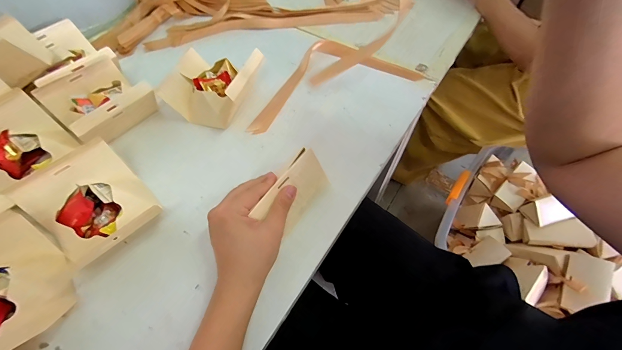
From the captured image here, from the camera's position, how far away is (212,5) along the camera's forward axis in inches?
28.18

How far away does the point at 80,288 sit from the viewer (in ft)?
1.180

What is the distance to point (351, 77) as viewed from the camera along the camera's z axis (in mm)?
570

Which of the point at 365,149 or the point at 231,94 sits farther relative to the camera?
the point at 365,149

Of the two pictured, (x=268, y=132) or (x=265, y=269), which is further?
(x=268, y=132)

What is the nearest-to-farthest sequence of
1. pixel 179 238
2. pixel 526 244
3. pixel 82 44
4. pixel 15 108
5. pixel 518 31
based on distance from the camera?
pixel 179 238 → pixel 15 108 → pixel 82 44 → pixel 518 31 → pixel 526 244

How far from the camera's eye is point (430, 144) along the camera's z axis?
1.033 m

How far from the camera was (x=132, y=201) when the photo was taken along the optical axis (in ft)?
1.288

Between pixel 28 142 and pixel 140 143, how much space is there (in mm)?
152

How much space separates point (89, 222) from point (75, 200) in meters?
0.036

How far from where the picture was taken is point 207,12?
690 mm

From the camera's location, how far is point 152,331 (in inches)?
13.32

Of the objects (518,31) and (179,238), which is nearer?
(179,238)

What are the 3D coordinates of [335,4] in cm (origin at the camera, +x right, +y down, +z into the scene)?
(6.0, -42.6, 71.8)

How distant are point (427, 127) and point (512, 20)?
381 millimetres

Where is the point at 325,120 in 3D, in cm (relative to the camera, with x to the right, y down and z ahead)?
(2.6, -10.2, 53.3)

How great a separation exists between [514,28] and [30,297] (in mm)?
980

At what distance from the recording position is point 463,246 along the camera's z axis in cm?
78.0

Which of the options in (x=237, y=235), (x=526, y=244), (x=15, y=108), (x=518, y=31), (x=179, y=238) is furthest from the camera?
(x=526, y=244)

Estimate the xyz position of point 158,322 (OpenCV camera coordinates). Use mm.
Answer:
(-182, 176, 344)

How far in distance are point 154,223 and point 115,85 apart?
0.262 m

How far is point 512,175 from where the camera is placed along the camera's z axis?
774 mm

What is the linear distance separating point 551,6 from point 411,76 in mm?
287
